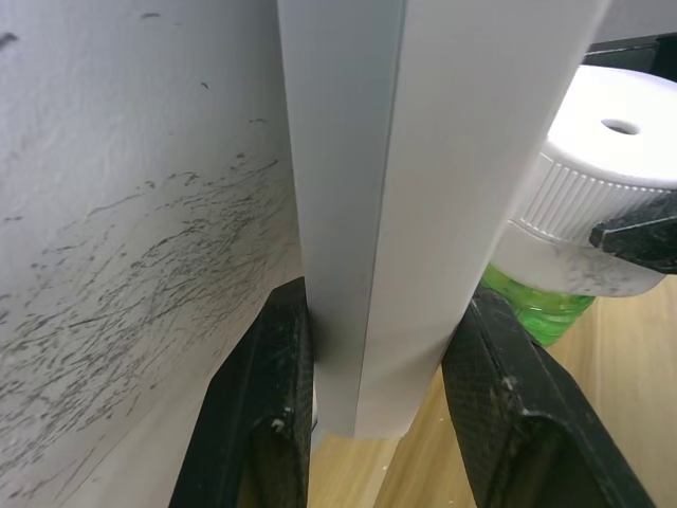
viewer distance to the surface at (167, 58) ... 8.4 cm.
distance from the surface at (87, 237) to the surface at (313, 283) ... 5.2 cm.
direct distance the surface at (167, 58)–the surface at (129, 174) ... 2.5 cm.
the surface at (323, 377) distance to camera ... 8.8 cm.
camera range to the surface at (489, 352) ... 6.4 cm.
